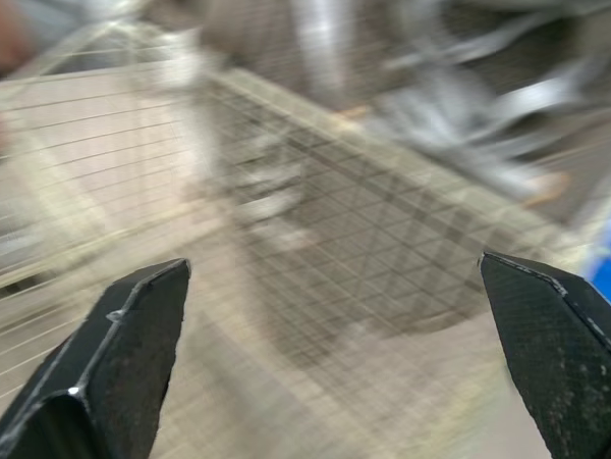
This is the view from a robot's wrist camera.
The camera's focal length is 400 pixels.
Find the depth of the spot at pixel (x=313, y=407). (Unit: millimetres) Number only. 237
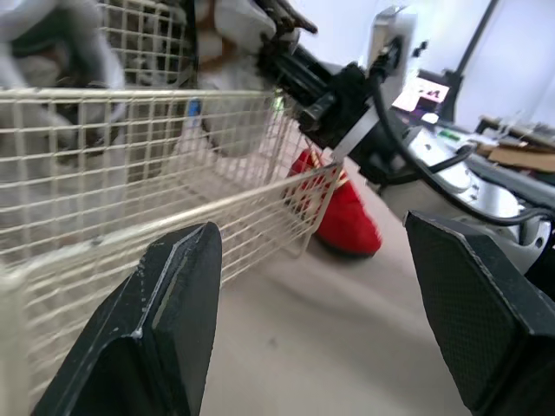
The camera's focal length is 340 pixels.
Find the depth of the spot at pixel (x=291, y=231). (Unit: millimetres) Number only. 341
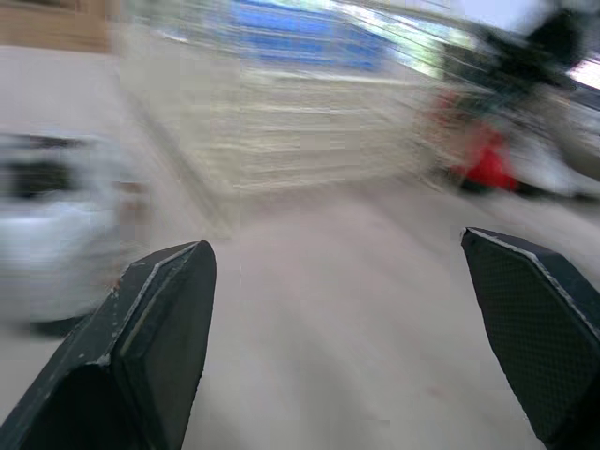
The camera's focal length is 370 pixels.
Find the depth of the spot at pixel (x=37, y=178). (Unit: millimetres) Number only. 151
